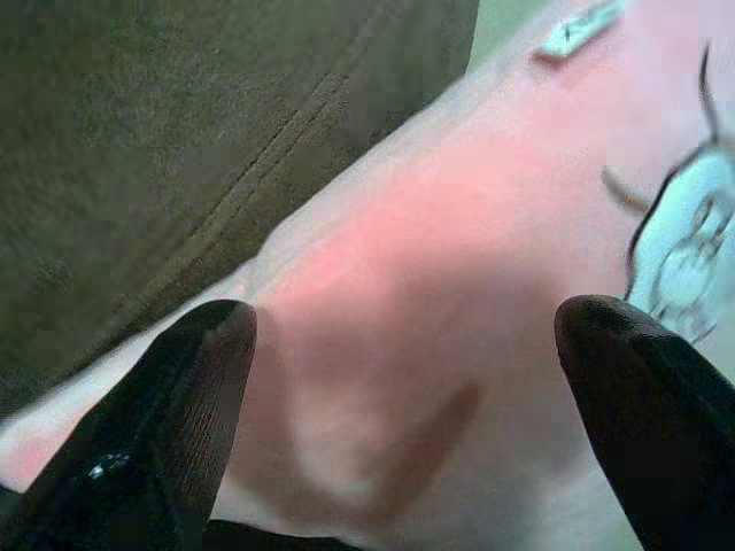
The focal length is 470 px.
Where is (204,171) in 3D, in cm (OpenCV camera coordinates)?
(-5.3, -3.4, 14.9)

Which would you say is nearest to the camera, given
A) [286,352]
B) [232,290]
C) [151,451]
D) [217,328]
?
[151,451]

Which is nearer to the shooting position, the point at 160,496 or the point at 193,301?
the point at 160,496

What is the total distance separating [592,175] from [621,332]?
70 mm

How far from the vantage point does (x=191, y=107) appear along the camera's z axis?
0.138 m

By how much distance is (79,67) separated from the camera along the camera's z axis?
0.119m

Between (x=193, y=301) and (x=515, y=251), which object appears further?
(x=193, y=301)

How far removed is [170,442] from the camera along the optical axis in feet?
0.214

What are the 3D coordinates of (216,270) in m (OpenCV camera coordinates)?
(-0.052, -0.002, 0.158)

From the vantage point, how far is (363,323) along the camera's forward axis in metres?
0.123

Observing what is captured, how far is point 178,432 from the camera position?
67 millimetres

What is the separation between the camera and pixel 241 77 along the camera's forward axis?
14.6 centimetres

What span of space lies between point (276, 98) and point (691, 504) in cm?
15.2

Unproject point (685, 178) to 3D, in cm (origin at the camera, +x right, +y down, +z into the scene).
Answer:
(10.0, -3.1, 14.7)

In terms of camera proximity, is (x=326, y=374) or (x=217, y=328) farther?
(x=326, y=374)

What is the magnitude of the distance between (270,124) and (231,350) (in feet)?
0.321

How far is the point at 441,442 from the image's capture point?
134 millimetres

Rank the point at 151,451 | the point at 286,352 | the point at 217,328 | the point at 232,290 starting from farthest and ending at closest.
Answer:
the point at 232,290 → the point at 286,352 → the point at 217,328 → the point at 151,451

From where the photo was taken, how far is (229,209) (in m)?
0.157

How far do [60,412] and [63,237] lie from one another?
0.165 feet

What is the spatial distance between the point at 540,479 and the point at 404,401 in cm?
5.0

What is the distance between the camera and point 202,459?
2.92 inches

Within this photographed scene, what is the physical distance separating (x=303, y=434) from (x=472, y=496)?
0.180 ft
